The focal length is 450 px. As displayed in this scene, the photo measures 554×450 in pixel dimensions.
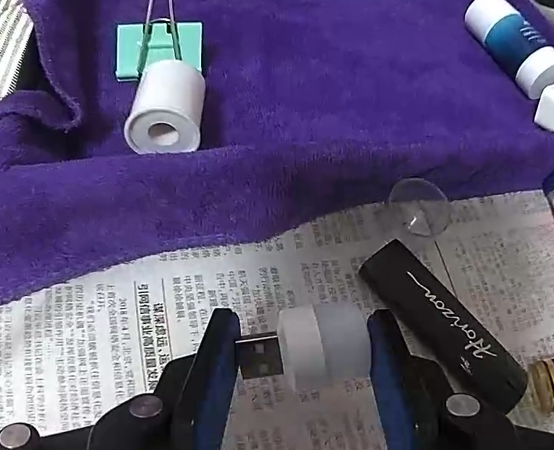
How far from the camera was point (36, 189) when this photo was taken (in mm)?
124

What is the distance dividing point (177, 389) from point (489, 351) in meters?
0.115

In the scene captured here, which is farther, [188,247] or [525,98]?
[525,98]

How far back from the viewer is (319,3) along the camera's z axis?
25.8cm

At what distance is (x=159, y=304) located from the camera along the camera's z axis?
5.91 inches

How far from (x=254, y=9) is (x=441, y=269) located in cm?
18.0

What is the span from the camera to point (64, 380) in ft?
0.424

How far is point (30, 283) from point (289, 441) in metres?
0.104

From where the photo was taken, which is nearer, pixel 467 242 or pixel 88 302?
pixel 88 302

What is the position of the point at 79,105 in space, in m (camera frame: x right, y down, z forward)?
(-0.084, -0.050, 0.170)

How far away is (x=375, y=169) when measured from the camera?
15.9 centimetres

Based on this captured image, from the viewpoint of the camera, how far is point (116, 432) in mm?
71

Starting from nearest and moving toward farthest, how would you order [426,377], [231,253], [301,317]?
[426,377] < [301,317] < [231,253]

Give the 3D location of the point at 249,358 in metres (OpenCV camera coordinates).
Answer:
(-0.008, 0.037, 0.119)

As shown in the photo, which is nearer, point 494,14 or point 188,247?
point 188,247

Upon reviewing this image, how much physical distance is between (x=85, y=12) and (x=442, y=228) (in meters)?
0.215

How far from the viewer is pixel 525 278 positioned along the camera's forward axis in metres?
0.180

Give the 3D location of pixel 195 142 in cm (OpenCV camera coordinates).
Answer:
(-3.1, -3.2, 16.7)

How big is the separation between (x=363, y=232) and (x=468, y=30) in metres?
0.202

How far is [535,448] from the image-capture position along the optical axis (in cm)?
6.7

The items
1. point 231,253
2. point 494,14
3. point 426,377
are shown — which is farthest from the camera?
point 494,14

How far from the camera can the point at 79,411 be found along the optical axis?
125mm

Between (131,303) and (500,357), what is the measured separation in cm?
13.5
